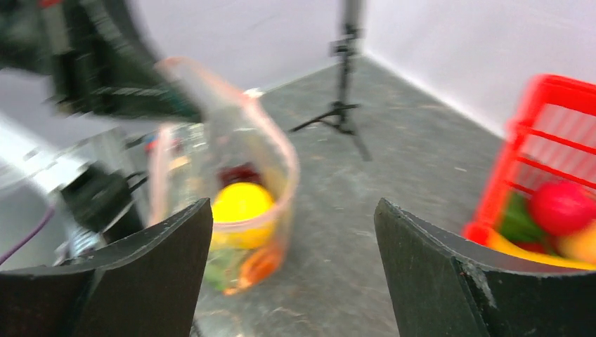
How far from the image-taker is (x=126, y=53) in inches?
8.65

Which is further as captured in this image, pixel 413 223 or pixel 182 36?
pixel 182 36

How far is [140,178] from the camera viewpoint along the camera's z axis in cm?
61.1

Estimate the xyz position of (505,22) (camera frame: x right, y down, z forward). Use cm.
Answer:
(40.8, -28.7, 58.7)

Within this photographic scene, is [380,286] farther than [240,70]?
No

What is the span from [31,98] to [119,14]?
1.827 feet

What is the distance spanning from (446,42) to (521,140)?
48.4 cm

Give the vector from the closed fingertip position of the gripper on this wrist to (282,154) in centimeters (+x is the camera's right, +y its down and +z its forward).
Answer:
(-1.0, -3.0, 11.3)

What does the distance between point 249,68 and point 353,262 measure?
0.580 meters

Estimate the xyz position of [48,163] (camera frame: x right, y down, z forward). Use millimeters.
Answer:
(-336, -8, 407)

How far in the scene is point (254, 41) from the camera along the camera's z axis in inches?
30.62

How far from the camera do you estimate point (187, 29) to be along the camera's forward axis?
2.199 feet

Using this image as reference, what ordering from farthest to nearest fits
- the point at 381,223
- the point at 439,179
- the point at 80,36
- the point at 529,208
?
1. the point at 439,179
2. the point at 529,208
3. the point at 80,36
4. the point at 381,223

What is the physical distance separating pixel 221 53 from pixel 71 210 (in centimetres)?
50.1

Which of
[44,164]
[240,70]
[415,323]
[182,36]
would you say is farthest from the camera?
[240,70]

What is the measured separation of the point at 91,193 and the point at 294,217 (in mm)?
311

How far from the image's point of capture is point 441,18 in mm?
691

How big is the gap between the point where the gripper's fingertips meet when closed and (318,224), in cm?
39.0

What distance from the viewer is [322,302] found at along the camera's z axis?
442 millimetres

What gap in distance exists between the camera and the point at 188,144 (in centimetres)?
27.0

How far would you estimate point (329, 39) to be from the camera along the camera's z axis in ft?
2.977

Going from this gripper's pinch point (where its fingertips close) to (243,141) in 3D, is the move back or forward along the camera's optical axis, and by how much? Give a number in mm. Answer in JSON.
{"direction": "forward", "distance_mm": 136}

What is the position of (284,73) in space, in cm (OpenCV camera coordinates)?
(-3.3, -27.3, 86.0)

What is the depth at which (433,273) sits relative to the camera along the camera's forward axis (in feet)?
0.279

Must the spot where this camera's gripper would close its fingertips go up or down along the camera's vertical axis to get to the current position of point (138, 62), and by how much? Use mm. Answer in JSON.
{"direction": "up", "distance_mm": 97}

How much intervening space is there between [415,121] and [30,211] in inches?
31.84

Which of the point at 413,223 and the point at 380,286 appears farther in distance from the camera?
the point at 380,286
